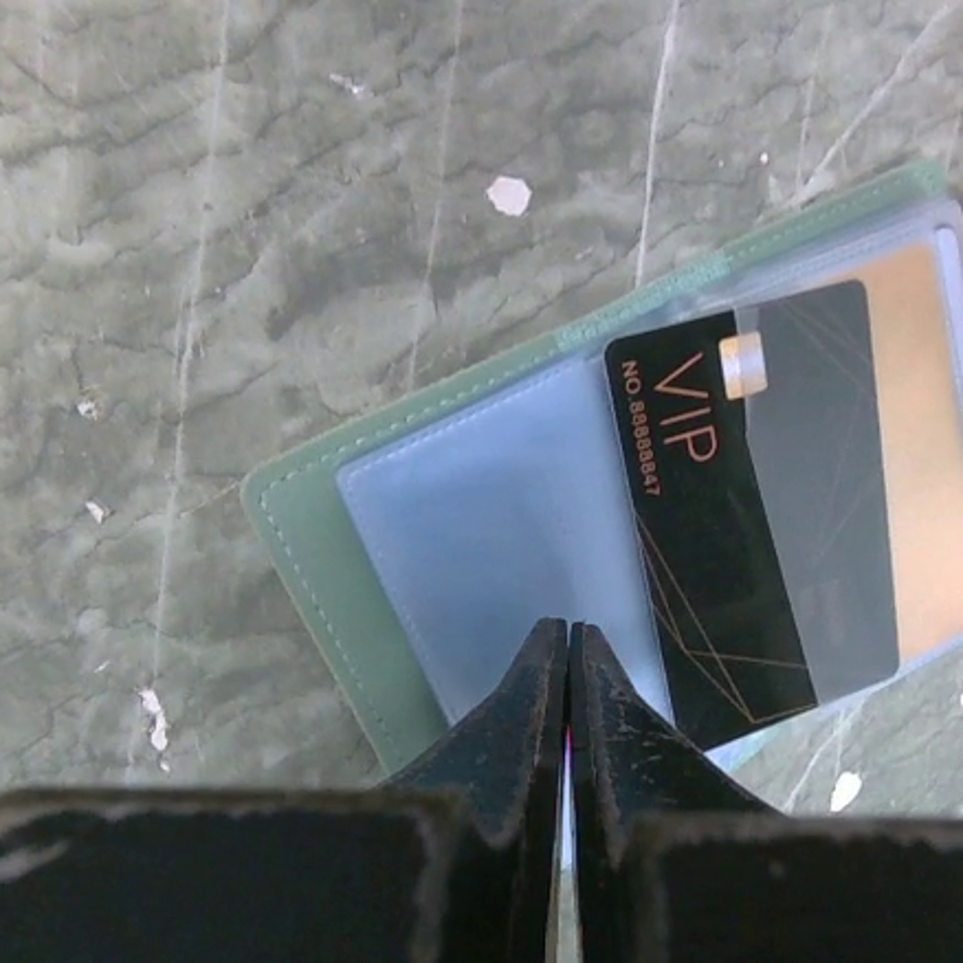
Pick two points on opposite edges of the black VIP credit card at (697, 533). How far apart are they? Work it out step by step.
Actual span ≈ 2.5 cm
Endpoints: (640, 546), (765, 519)
Span in the image = √((765 − 640)² + (546 − 519)²) = 128 px
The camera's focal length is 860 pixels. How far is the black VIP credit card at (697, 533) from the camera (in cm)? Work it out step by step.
Depth = focal length × actual span ÷ span in the image = 860 × 2.5 ÷ 128 = 16.8 cm
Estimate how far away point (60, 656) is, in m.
0.131
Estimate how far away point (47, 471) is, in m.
0.125
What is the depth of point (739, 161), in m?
0.167
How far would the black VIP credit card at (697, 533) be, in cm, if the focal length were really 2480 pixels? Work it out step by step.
Depth = focal length × actual span ÷ span in the image = 2480 × 2.5 ÷ 128 = 48.4 cm
